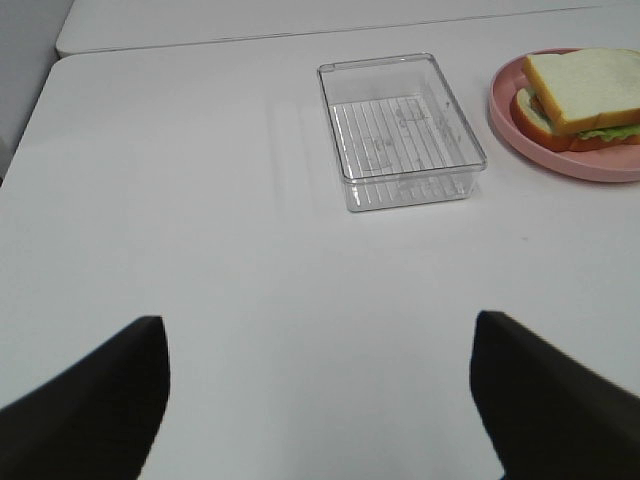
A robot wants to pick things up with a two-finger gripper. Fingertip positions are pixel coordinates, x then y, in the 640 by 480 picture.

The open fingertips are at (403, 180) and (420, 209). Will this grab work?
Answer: Yes

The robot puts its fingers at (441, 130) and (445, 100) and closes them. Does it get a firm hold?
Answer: No

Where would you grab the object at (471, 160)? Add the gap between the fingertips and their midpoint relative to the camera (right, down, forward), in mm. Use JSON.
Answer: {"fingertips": [[419, 118], [467, 110]], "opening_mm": 54, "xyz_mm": [136, -112, 535]}

